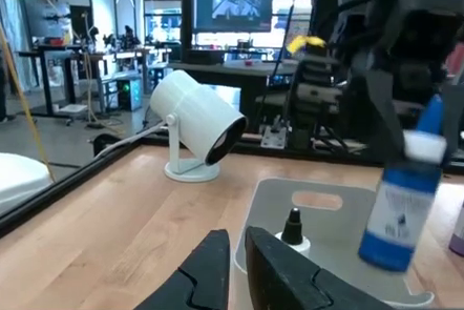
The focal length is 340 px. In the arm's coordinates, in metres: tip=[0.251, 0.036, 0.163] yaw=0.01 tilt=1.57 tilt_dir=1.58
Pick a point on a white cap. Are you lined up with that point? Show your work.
White cap: at (424, 143)
Going straight down, the gripper lands: below the picture
Error right in the picture ≈ 0.134 m
Error up in the picture ≈ 0.119 m
Picture right, in the arm's axes = (cos(yaw), sin(yaw)) = (cos(0.01), sin(0.01)) = (1.000, 0.010)
Picture up, in the arm's axes = (-sin(yaw), cos(yaw)) = (-0.010, 1.000)
Move = error right * picture right + error up * picture up = 0.134 * (1.000, 0.010) + 0.119 * (-0.010, 1.000) = (0.133, 0.120) m
New position = tip + move = (0.251, 0.036) + (0.133, 0.120) = (0.384, 0.156) m
Distance to move = sqrt(0.133^2 + 0.120^2) = 0.179 m
Lined up (within 0.02 m)? 0.179 >= 0.02, so no
